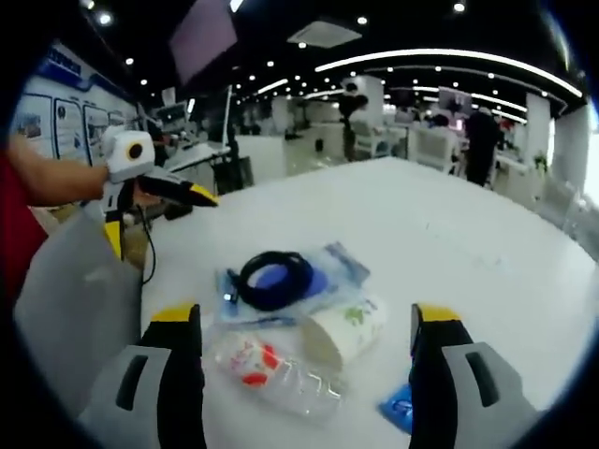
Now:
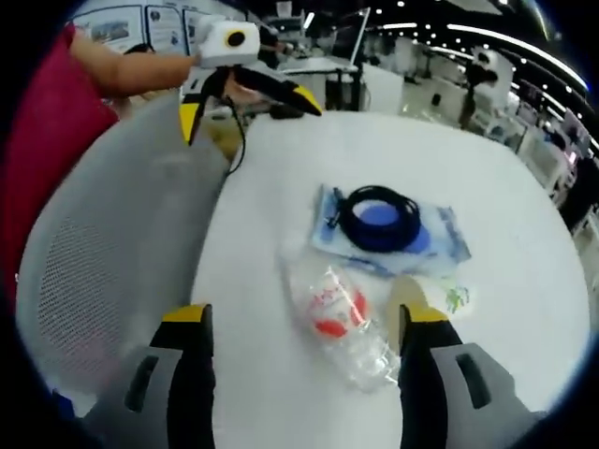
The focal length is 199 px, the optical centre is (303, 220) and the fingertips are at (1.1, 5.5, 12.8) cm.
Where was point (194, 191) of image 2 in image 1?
[117, 306]
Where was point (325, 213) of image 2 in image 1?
[224, 293]
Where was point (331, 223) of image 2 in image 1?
[232, 299]
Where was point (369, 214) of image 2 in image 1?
[262, 280]
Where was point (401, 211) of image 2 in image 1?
[289, 266]
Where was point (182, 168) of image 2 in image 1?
[104, 284]
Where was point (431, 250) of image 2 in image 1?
[331, 284]
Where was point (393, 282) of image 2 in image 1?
[302, 327]
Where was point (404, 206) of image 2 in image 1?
[291, 260]
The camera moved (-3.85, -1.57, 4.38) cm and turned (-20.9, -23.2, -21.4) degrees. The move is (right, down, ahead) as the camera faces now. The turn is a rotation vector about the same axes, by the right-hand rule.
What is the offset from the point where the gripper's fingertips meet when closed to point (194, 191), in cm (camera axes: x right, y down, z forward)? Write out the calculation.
Match in image 1: (117, 306)
Lens distortion: too large to triangulate
Depth ~ 27.1 cm
Right of the camera ~ -16.9 cm
Down from the camera ~ -4.6 cm
From the fingertips = (right, down, depth) - fingertips = (-16.9, -4.6, 27.1) - (1.1, 5.5, 12.8) = (-18.0, -10.1, 14.3) cm
Would the fingertips close on that exact spot? no
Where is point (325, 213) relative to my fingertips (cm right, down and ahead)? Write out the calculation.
Match in image 1: (224, 293)
Lens distortion: too large to triangulate
Depth ~ 24.8 cm
Right of the camera = (x - centre x) * depth / focal length = (325 - 303) * 24.8 / 199 = 2.7 cm
Down from the camera = (y - centre y) * depth / focal length = (213 - 220) * 24.8 / 199 = -0.9 cm
From the fingertips = (right, down, depth) - fingertips = (2.7, -0.9, 24.8) - (1.1, 5.5, 12.8) = (1.6, -6.4, 12.0) cm
Would the fingertips close on that exact spot? no
